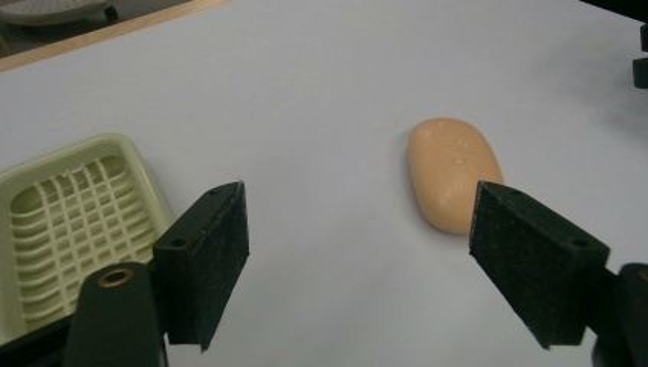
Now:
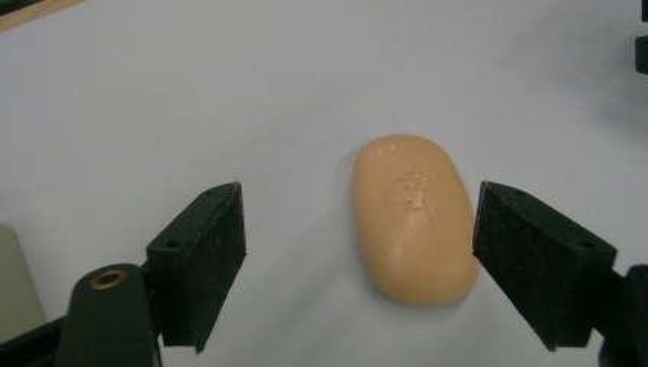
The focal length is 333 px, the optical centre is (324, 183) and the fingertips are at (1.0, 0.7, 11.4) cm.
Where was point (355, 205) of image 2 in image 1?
[410, 165]
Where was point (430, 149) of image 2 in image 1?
[469, 127]
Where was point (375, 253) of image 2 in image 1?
[429, 194]
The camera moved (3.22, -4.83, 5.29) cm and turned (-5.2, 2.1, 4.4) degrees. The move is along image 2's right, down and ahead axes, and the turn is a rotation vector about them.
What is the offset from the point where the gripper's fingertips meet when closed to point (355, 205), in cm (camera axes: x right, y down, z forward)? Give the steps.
Same point in image 1: (410, 165)
Lens distortion: small
Without the rotation = (410, 165) rotated by (5.2, -2.1, -4.4) degrees = (395, 129)
Disparity in y = 129 - 205 = -76 px
Pixels from centre = 129 - 183 = -54 px
Depth = (focal length × move down - pixels from centre × move ahead) / disparity = (333 × (-4.83) - (-54) × 5.29) / (-76) = (-1608.39 - (-285.66)) / (-76) = -1322.73 / (-76) = 17.4 cm
Right of the camera = (x - centre x) × depth / focal length = (355 - 324) × 17.4 / 333 = 1.6 cm
Down from the camera = (y - centre y) × depth / focal length = (205 - 183) × 17.4 / 333 = 1.1 cm
From the fingertips = (right, down, depth) - fingertips = (1.6, 1.1, 17.4) - (1.0, 0.7, 11.4) = (0.6, 0.4, 6.0) cm
Between the fingers? no
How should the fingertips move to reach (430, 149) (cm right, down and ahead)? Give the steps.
Same point in image 1: (469, 127)
Lens distortion: small
Without the rotation = (469, 127) rotated by (5.2, -2.1, -4.4) degrees = (452, 86)
Disparity in y = 86 - 149 = -63 px
Pixels from centre = 86 - 183 = -97 px
Depth = (focal length × move down - pixels from centre × move ahead) / disparity = (333 × (-4.83) - (-97) × 5.29) / (-63) = (-1608.39 - (-513.13)) / (-63) = -1095.26 / (-63) = 17.4 cm
Right of the camera = (x - centre x) × depth / focal length = (430 - 324) × 17.4 / 333 = 5.5 cm
Down from the camera = (y - centre y) × depth / focal length = (149 - 183) × 17.4 / 333 = -1.8 cm
From the fingertips = (right, down, depth) - fingertips = (5.5, -1.8, 17.4) - (1.0, 0.7, 11.4) = (4.5, -2.5, 6.0) cm
Between the fingers? no
